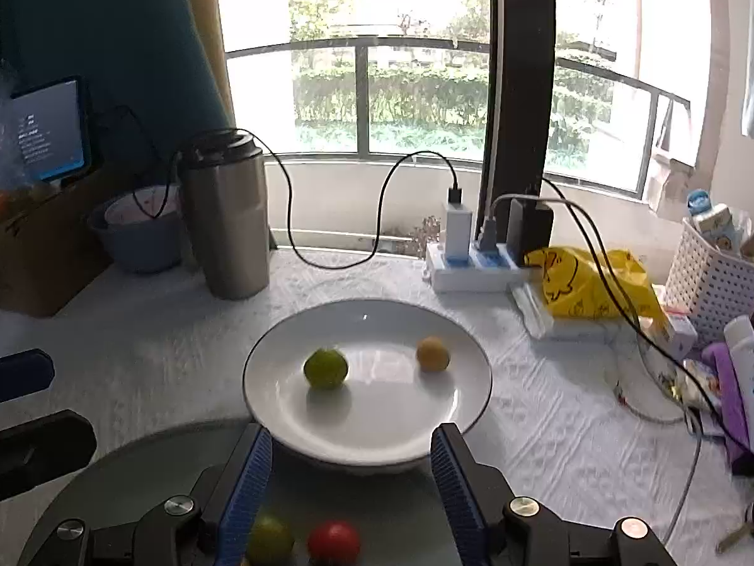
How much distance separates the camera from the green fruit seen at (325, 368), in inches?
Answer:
about 10.8 in
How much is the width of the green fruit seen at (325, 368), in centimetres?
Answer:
about 3.2 cm
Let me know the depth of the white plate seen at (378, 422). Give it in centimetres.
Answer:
about 26.3 cm
